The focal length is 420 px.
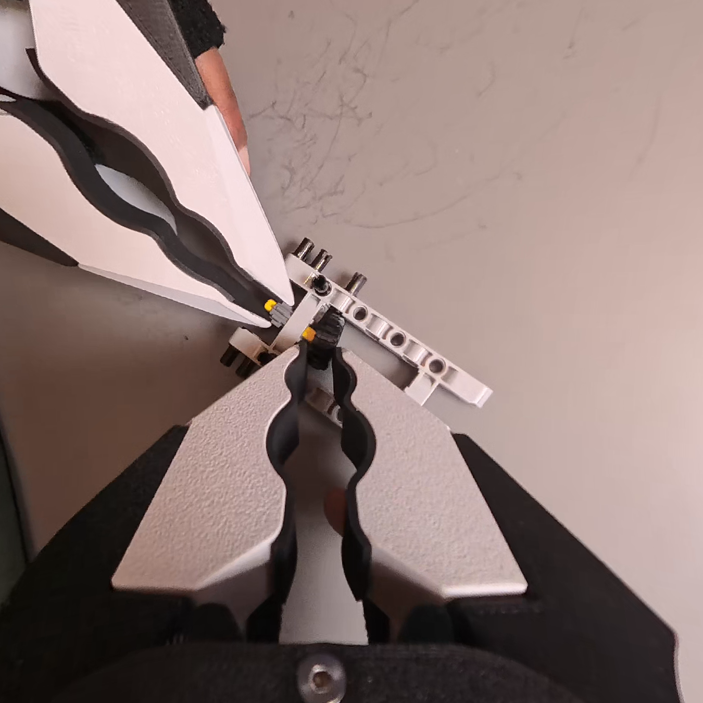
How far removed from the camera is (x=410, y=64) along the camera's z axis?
15.8 centimetres

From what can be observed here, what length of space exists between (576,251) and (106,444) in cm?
22.1

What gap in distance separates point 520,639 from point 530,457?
0.094 metres

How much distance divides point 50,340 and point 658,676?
265mm

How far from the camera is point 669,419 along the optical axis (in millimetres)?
131

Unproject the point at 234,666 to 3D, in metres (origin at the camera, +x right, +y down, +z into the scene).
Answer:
(-0.014, 0.038, 0.047)

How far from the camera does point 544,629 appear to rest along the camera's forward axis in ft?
0.188

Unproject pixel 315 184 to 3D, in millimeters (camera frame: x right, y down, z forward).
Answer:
(-15, -64, 169)

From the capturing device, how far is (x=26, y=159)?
111 millimetres

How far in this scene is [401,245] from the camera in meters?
0.158

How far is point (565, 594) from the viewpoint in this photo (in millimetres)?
62

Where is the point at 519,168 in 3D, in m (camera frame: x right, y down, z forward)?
(0.053, -0.058, 0.146)

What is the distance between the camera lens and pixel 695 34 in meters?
0.132

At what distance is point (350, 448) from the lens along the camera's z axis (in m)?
0.108

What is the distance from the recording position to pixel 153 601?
57 millimetres
